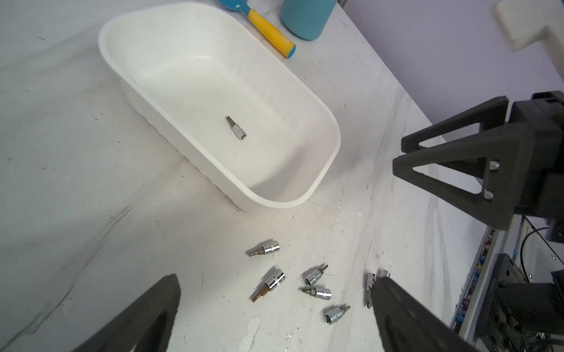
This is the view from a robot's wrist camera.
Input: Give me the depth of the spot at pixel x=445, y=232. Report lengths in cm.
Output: Approximately 37cm.
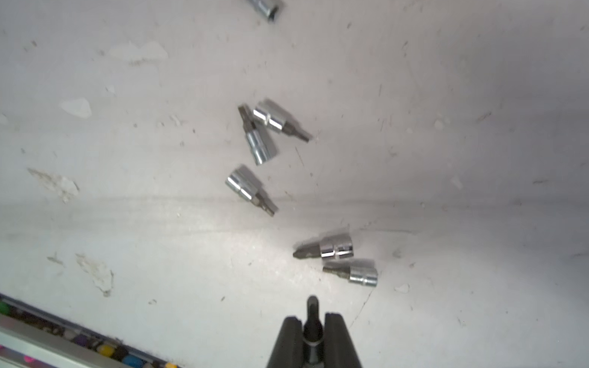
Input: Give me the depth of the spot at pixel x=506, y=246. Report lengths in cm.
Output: Approximately 16cm.
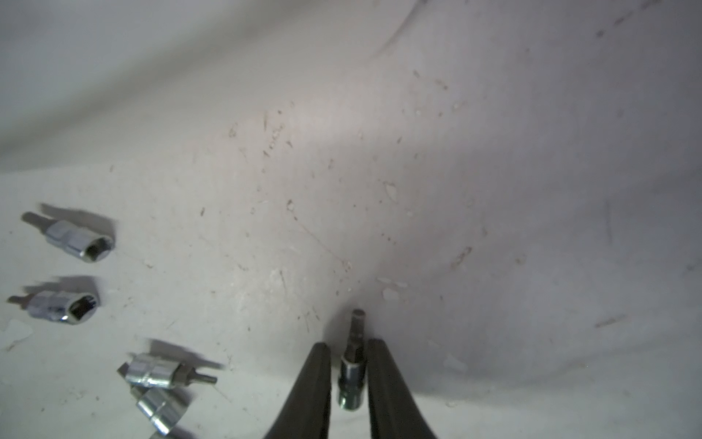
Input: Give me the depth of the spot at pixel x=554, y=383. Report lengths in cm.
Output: Approximately 9cm.
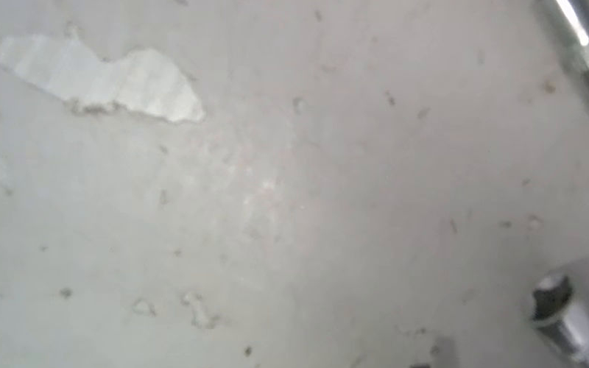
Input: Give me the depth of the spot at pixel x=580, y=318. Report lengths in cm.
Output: Approximately 8cm.
